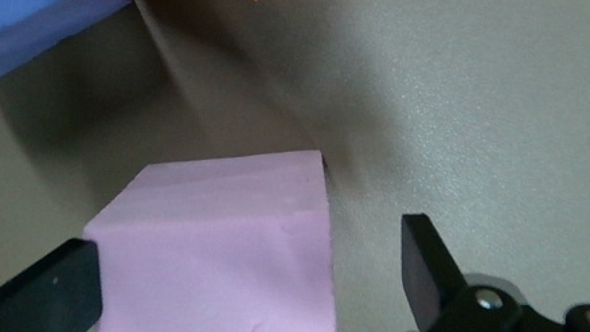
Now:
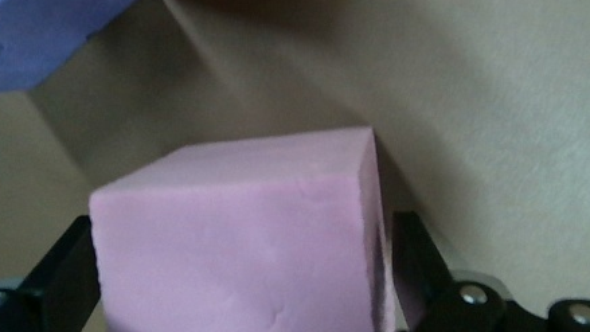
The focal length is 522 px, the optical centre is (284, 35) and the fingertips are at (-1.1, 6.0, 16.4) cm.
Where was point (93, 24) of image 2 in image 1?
[70, 32]
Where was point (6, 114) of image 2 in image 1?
out of view
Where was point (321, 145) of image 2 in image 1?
[283, 173]
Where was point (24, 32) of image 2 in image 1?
[13, 42]
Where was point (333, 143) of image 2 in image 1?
[293, 170]
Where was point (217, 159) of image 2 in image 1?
[189, 184]
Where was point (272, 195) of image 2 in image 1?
[255, 228]
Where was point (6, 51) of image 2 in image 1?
out of view
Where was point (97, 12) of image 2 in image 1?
[80, 23]
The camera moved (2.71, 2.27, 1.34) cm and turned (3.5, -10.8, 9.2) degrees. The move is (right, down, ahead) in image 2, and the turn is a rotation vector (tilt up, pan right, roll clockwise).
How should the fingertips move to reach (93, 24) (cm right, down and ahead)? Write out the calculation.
Match in image 1: (70, 32)
Lens distortion: small
With the camera's turn undone = (70, 32) rotated by (-3.5, 10.8, -9.2) degrees = (182, 88)
Parallax in x = 182 - 93 = 89 px
Pixels from centre = 182 - 284 = -102 px
Depth = (focal length · move right - pixels from centre · move ahead) / parallax = (522 · 2.71 - (-102) · 1.34) / 89 = (1414.62 - (-136.68)) / 89 = 1551.3 / 89 = 17.4 cm
Right of the camera = (x - centre x) · depth / focal length = (93 - 284) · 17.4 / 522 = -6.4 cm
Down from the camera = (y - centre y) · depth / focal length = (24 - 35) · 17.4 / 522 = -0.4 cm
Offset = (right, down, depth) - fingertips = (-6.4, -0.4, 17.4) - (-1.1, 6.0, 16.4) = (-5.3, -6.4, 1.0) cm
Between the fingers? no
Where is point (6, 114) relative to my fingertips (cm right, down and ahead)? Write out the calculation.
Match in image 1: out of view, so can't triangulate
Depth ≈ 19.0 cm
Right of the camera = (x - centre x) · depth / focal length = (6 - 284) · 19.0 / 522 = -10.1 cm
Down from the camera = (y - centre y) · depth / focal length = (114 - 35) · 19.0 / 522 = 2.9 cm
Offset = (right, down, depth) - fingertips = (-10.1, 2.9, 19.0) - (-1.1, 6.0, 16.4) = (-9.0, -3.1, 2.6) cm
Between the fingers? no
